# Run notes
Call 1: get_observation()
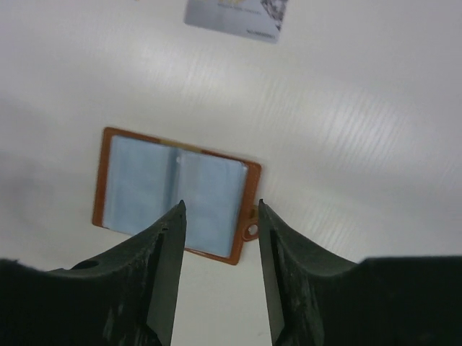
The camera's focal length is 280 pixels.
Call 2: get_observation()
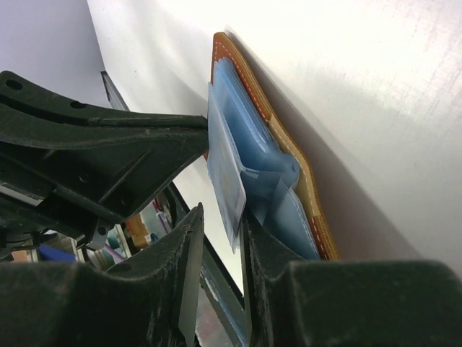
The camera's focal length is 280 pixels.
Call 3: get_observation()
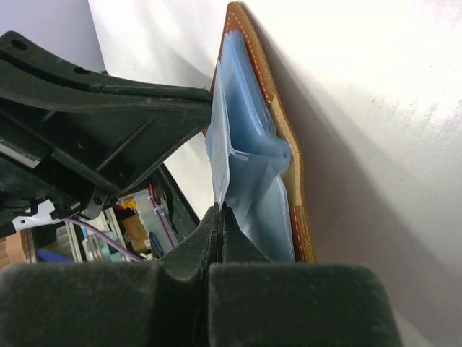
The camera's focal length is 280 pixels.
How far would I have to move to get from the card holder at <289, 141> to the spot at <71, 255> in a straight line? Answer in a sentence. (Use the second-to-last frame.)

distance from the card holder at <289, 141> to the spot at <71, 255> is roughly 256.6 centimetres

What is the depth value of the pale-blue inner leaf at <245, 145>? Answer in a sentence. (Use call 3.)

Looking through the camera, the pale-blue inner leaf at <245, 145> is about 11.6 centimetres away.

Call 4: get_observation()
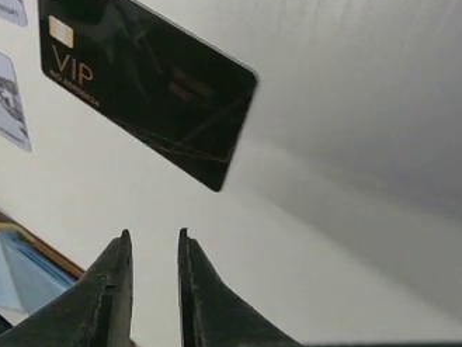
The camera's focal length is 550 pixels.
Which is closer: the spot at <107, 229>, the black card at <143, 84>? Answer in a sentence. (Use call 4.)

Depth-wise, of the spot at <107, 229> and the black card at <143, 84>, the nearer is the black card at <143, 84>.

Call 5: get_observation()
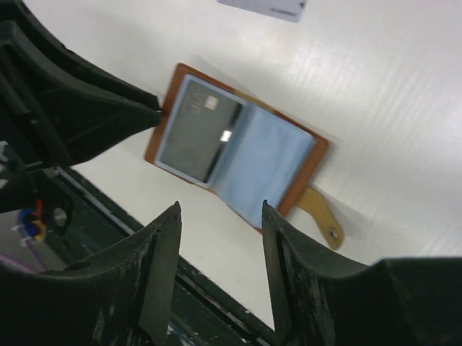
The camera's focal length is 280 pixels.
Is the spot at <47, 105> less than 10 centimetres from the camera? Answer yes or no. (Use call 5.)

No.

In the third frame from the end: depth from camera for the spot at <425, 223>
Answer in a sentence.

From where the picture was taken, the spot at <425, 223> is about 8.6 centimetres away.

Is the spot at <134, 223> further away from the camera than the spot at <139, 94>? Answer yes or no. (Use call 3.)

Yes.

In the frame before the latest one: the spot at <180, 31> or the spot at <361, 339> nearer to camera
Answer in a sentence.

The nearer to the camera, of the spot at <180, 31> and the spot at <361, 339>, is the spot at <180, 31>.

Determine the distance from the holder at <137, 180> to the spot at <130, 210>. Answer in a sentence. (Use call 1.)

The vector from the holder at <137, 180> to the spot at <130, 210> has a length of 3.1 centimetres.

